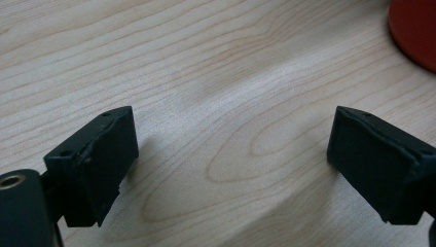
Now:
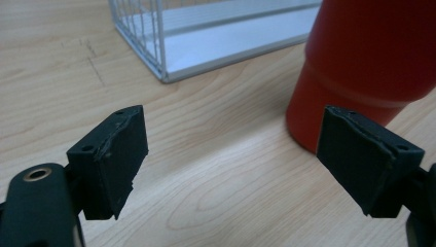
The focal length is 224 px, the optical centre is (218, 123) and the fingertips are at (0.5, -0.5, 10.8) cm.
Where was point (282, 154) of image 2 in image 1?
[380, 74]
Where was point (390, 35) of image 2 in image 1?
out of view
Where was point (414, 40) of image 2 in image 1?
out of view
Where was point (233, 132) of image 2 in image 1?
[302, 36]
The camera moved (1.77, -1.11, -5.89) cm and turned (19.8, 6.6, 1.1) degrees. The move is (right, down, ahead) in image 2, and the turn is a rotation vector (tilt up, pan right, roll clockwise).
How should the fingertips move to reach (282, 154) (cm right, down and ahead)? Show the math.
Match in image 1: (380, 74)
Lens distortion: small
Corrected for the turn = (380, 74) rotated by (-19.8, -6.6, -1.1) degrees = (341, 150)
Shift in x = 341 − 282 = 59 px
Pixels from centre = 341 − 218 = 123 px
Depth = (focal length × move right − pixels from centre × move ahead) / shift = (224 × 1.77 − 123 × (-5.89)) / 59 = (396.48 − (-724.47)) / 59 = 1120.95 / 59 = 19.0 cm
Right of the camera = (x − centre x) × depth / focal length = (282 − 218) × 19.0 / 224 = 5.4 cm
Down from the camera = (y − centre y) × depth / focal length = (154 − 123) × 19.0 / 224 = 2.6 cm
From the fingertips = (right, down, depth) − fingertips = (5.4, 2.6, 19.0) − (0.5, -0.5, 10.8) = (4.9, 3.1, 8.2) cm
Between the fingers? no
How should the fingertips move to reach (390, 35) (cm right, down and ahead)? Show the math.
Match in image 1: out of view, so can't triangulate
Estimated depth ≈ 11.3 cm
Right of the camera = (x − centre x) × depth / focal length = (390 − 218) × 11.3 / 224 = 8.7 cm
Down from the camera = (y − centre y) × depth / focal length = (35 − 123) × 11.3 / 224 = -4.4 cm
From the fingertips = (right, down, depth) − fingertips = (8.7, -4.4, 11.3) − (0.5, -0.5, 10.8) = (8.2, -3.9, 0.5) cm
Between the fingers? no
